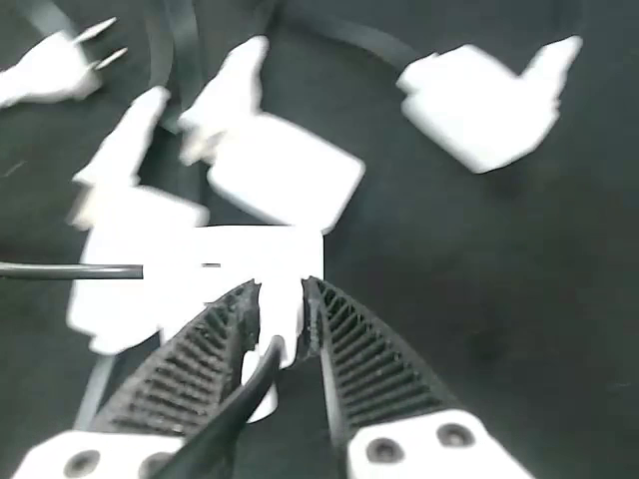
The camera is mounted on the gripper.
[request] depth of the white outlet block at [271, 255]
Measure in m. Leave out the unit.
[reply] 0.145
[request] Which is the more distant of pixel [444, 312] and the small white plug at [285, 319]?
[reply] pixel [444, 312]
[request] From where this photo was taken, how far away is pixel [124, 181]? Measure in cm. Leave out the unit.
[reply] 17.2
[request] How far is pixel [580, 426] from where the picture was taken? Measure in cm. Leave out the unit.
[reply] 19.6
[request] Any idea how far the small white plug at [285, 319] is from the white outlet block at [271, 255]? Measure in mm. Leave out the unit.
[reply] 27
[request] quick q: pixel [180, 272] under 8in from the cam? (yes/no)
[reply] Yes.
